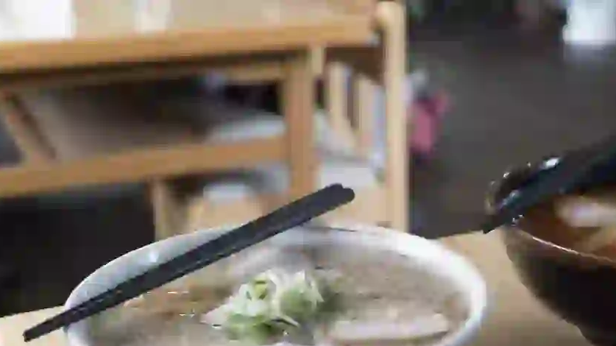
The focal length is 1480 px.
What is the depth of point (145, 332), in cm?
79.9
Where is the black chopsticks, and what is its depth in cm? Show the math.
Position in the image: (203, 257)
Endpoints: (23, 335), (351, 190)
Apparent size = √((351 - 23)² + (335 - 190)²) = 359 px
Physical size ≈ 19.7 cm
Depth = focal length · physical size / apparent size = 1480 · 19.7 / 359 = 81.2 cm
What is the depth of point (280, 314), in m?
0.791
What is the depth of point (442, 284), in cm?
85.1
